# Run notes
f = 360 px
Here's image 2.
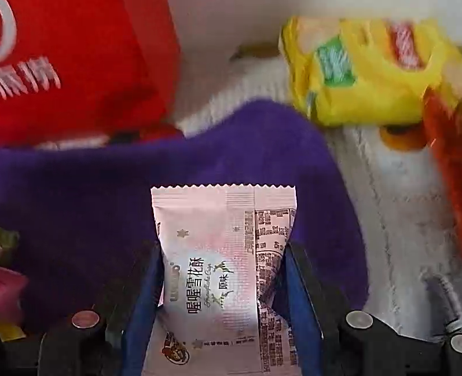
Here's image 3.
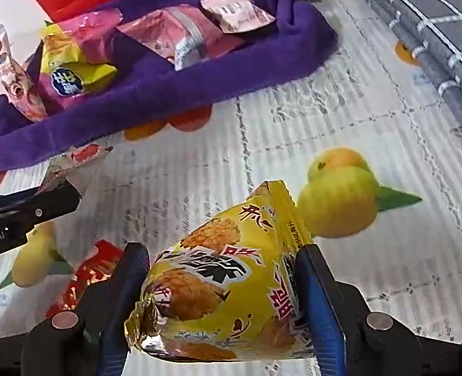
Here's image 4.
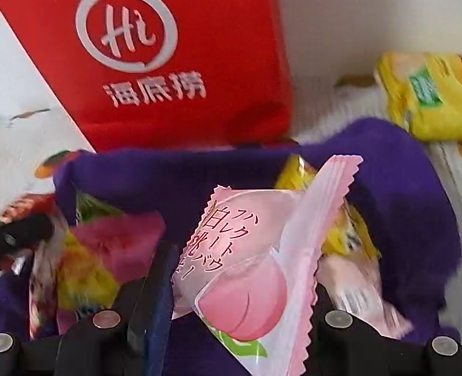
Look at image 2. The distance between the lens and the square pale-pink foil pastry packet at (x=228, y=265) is 111 mm.
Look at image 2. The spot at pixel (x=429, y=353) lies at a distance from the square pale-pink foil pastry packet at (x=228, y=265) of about 66 mm.
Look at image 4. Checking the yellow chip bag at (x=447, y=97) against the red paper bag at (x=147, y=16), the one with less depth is the red paper bag.
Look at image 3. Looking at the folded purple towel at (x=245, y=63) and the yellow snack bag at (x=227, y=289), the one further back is the folded purple towel.
